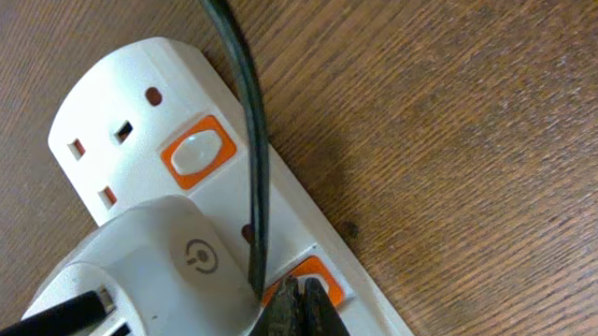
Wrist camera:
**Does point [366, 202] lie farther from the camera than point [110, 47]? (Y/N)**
N

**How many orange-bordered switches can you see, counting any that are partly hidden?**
I can see two orange-bordered switches.

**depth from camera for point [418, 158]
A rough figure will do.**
0.11 metres.

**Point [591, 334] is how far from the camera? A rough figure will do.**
That's 0.10 metres.

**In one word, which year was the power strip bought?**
Unknown

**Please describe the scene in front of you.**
A white power strip with orange-bordered switches lies on a brown wood-grain surface. A rounded white plug or adapter sits over part of the strip, and a dark cable hangs across the view. Black gripper tips are visible at the bottom edge.

